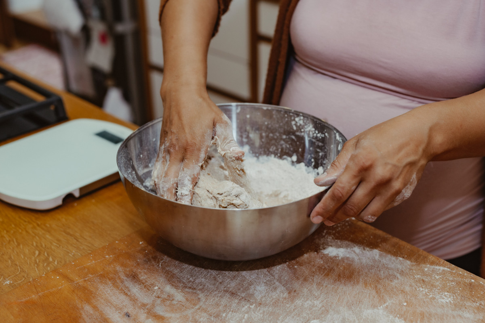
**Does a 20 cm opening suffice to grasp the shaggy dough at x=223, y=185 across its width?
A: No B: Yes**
B

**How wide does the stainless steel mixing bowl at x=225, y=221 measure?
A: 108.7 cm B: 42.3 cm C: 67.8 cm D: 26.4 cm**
D

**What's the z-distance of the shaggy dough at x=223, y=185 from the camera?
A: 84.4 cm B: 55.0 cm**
A

